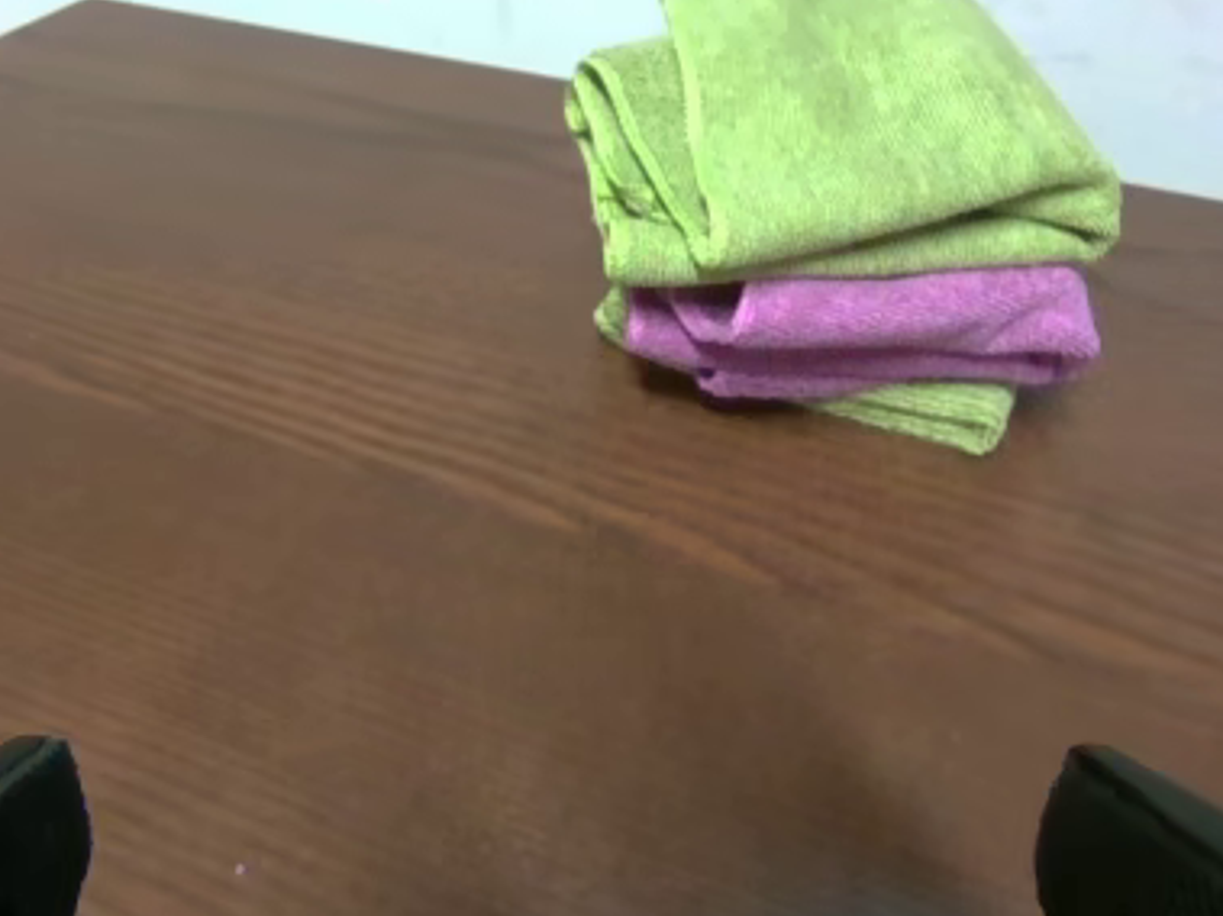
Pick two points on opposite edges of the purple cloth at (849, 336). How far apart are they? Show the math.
Physical size ≈ 15.0 cm
Opposite edges: (627, 346), (1095, 326)
Apparent size = √((1095 − 627)² + (346 − 326)²) = 468 px
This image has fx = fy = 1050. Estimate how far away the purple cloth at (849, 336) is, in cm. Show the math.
Depth = focal length × physical size / apparent size = 1050 × 15.0 / 468 = 33.7 cm
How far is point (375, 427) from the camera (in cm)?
36.5
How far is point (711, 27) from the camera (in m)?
0.343
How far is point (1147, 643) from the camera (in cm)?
30.7
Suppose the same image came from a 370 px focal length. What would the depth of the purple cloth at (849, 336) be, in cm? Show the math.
Depth = focal length × physical size / apparent size = 370 × 15.0 / 468 = 11.9 cm
